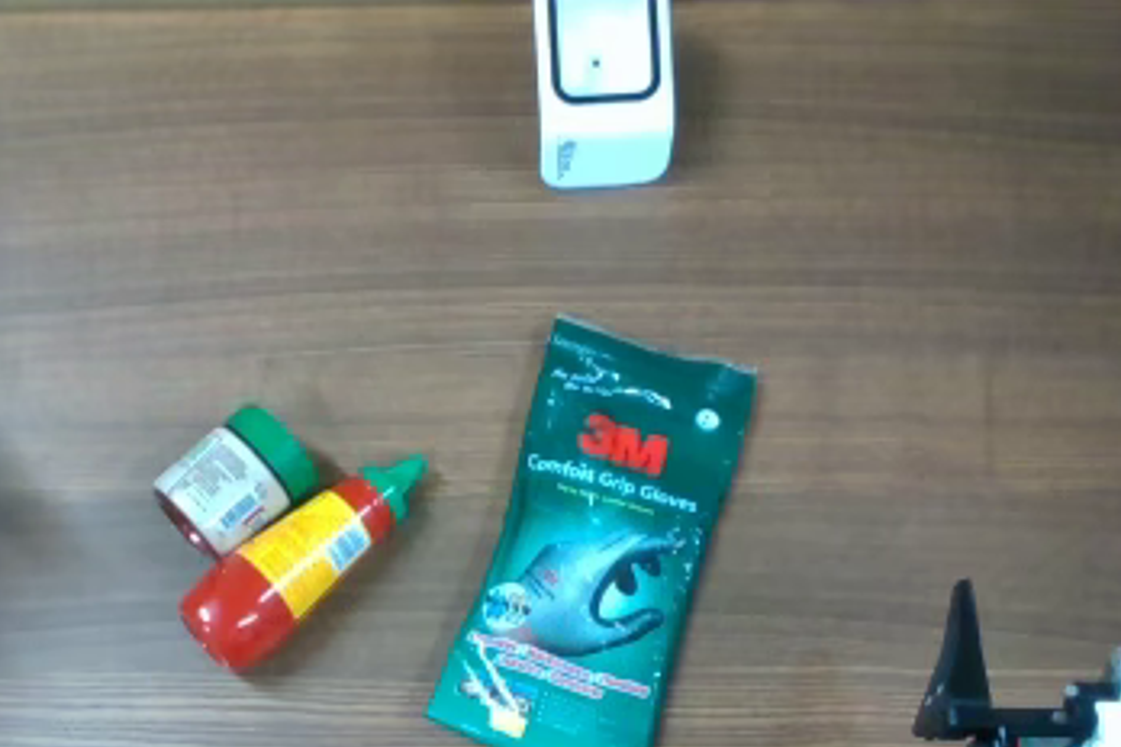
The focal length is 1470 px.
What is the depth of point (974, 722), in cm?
69.5
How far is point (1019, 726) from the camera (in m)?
0.683
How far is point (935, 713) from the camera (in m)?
0.703
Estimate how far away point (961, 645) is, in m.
0.711
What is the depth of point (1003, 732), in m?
0.682
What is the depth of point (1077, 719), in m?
0.682
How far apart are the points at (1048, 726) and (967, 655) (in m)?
0.049
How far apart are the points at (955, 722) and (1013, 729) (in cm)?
2.6
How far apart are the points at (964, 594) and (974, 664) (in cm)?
4.6
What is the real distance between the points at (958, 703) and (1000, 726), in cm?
2.1
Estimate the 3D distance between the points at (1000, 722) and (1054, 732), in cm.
2.5
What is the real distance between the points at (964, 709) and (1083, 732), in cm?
5.4
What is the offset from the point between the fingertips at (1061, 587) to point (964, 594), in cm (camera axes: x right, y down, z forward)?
-5.2, 0.3, -0.8
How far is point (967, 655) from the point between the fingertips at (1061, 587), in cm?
7.5
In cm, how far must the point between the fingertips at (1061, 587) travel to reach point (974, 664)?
7.8
